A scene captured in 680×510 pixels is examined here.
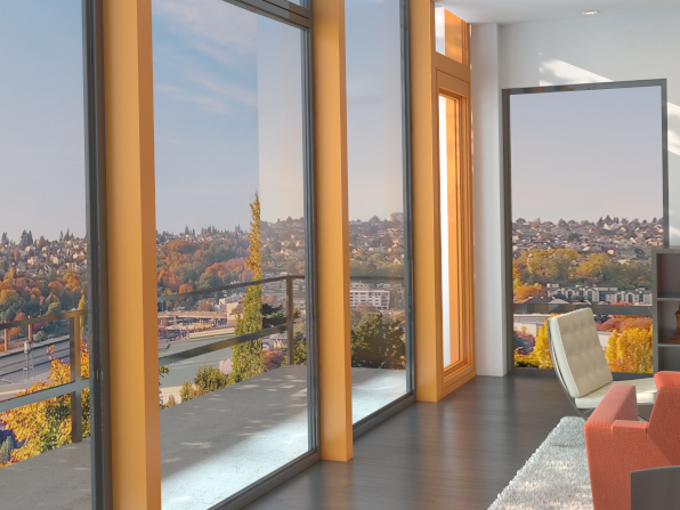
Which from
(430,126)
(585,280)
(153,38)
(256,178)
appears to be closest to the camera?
(153,38)

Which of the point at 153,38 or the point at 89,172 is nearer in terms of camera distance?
the point at 89,172

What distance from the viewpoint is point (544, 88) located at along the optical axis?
9027mm

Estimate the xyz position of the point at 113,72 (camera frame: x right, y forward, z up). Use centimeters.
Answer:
(-92, 406, 74)

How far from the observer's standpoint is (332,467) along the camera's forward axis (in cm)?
604

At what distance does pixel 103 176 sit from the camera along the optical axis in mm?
4075

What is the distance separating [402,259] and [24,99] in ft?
14.8

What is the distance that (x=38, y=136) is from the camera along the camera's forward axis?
12.3 feet

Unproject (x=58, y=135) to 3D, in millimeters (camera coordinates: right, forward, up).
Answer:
(-1085, 3854, 462)

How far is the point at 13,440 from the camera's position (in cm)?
363

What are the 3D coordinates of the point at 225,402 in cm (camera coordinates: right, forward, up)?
(-58, 514, -74)

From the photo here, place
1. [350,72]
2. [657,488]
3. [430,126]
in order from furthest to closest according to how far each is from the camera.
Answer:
[430,126]
[350,72]
[657,488]

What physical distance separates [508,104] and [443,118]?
0.89m

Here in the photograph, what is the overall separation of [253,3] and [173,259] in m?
1.56

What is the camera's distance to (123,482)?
4.14 m

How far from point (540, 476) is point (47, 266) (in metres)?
3.12

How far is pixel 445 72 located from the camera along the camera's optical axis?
8252 mm

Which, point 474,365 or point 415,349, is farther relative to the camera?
point 474,365

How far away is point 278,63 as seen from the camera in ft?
18.8

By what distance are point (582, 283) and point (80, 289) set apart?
5.95 m

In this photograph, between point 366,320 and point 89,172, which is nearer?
point 89,172

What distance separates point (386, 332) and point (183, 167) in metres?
3.10

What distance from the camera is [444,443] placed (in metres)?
6.62
